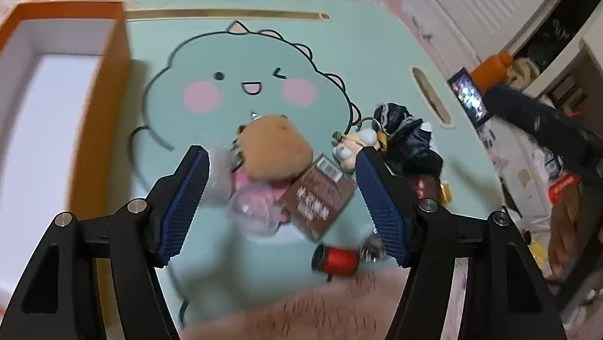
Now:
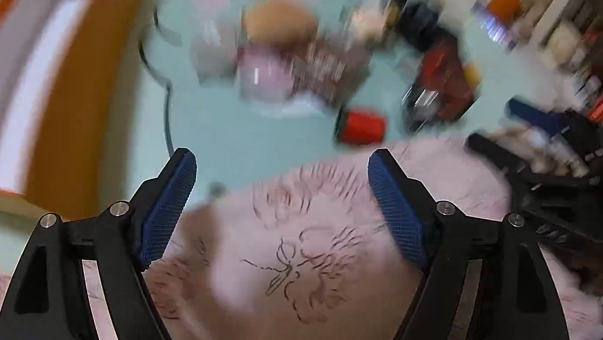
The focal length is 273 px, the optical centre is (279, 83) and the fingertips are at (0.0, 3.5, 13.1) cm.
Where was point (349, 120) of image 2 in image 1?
[328, 254]
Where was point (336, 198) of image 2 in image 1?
[311, 327]
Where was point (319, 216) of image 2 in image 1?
out of view
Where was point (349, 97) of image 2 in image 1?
[330, 226]
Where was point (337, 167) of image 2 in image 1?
[313, 301]
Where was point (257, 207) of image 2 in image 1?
[248, 331]
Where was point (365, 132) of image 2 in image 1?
[340, 265]
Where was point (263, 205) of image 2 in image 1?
[252, 330]
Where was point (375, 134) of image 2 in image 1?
[349, 265]
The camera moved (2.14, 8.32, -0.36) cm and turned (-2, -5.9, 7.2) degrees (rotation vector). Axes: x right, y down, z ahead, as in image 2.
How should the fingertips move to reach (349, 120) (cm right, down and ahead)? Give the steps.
Same point in image 1: (328, 254)
Lens distortion: too large to triangulate
Depth ≈ 15.3 cm
Right of the camera = (x − centre x) × depth / focal length = (349 − 279) × 15.3 / 273 = 3.9 cm
Down from the camera = (y − centre y) × depth / focal length = (120 − 83) × 15.3 / 273 = 2.1 cm
Offset = (right, down, depth) − fingertips = (3.9, 2.1, 15.3) − (0.0, 3.5, 13.1) = (3.9, -1.4, 2.2) cm
Between the fingers? no
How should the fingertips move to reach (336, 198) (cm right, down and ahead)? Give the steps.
Same point in image 1: (311, 327)
Lens distortion: too large to triangulate
Depth ≈ 12.0 cm
Right of the camera ≈ 2.7 cm
Down from the camera ≈ 5.5 cm
Offset = (right, down, depth) − fingertips = (2.7, 5.5, 12.0) − (0.0, 3.5, 13.1) = (2.7, 2.0, -1.1) cm
Between the fingers? maybe
